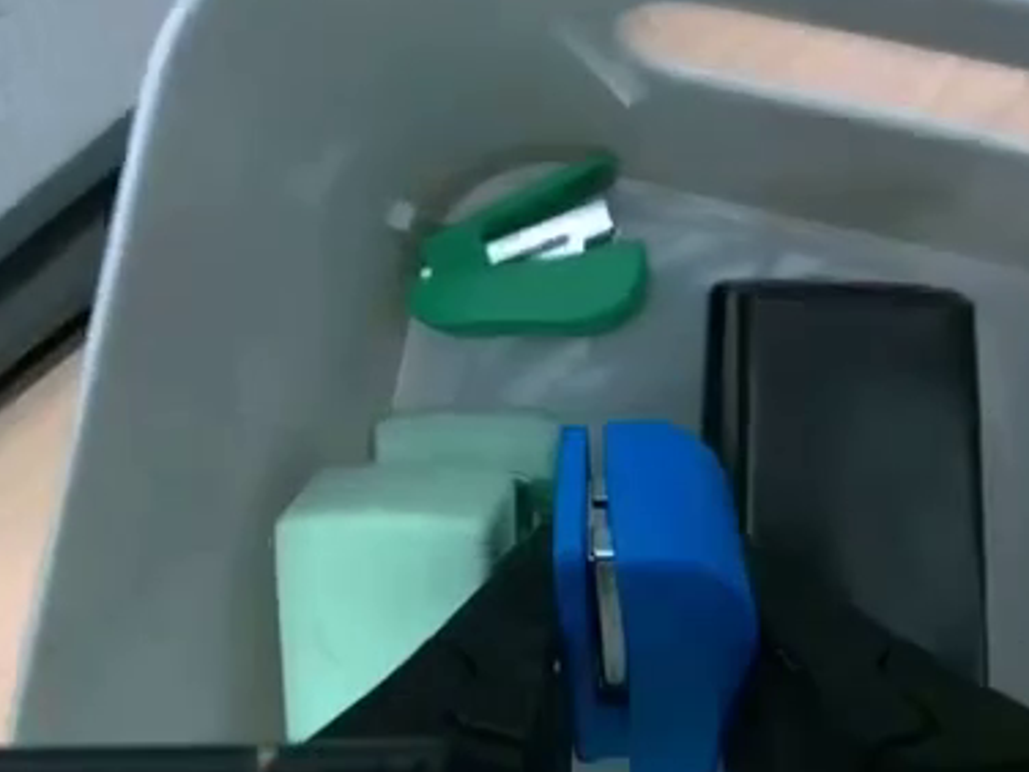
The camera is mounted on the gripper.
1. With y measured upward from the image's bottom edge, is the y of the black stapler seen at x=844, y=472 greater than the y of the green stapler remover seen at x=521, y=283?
no
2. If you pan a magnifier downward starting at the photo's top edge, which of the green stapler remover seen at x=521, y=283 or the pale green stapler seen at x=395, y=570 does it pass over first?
the green stapler remover
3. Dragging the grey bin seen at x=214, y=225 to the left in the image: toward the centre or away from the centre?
away from the centre
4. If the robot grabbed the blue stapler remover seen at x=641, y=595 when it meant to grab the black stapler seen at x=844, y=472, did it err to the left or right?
left
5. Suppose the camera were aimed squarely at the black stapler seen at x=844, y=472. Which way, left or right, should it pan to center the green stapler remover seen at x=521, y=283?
left
